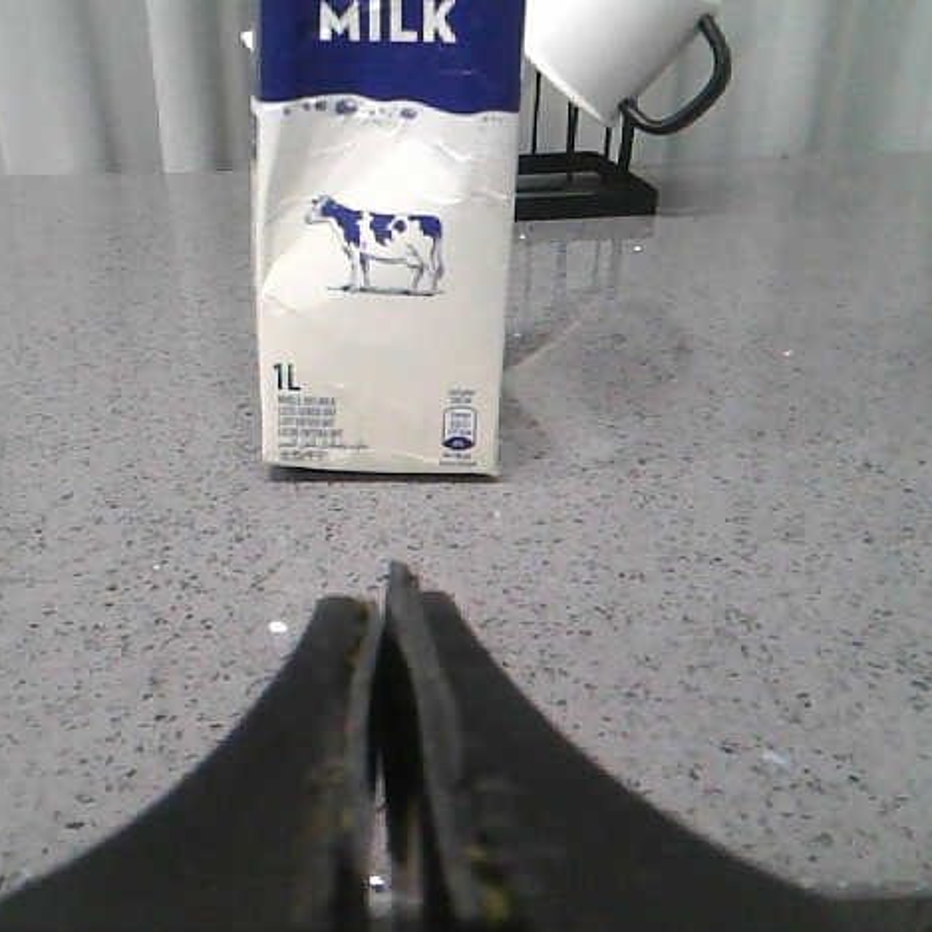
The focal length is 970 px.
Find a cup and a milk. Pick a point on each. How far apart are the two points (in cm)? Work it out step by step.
Cup: pixel (603, 50), depth ~ 52.2 cm
Milk: pixel (386, 104), depth ~ 25.6 cm
Difference in the image plane ~ 16.6 cm
Depth difference = 52.2 - 25.6 = 26.6 cm
Distance = sqrt(difference in the image plane**2 + depth difference**2) = sqrt(16.6**2 + 26.6**2) = 31.4 cm
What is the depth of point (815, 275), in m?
0.484
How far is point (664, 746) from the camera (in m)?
0.202
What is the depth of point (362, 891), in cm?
7.3
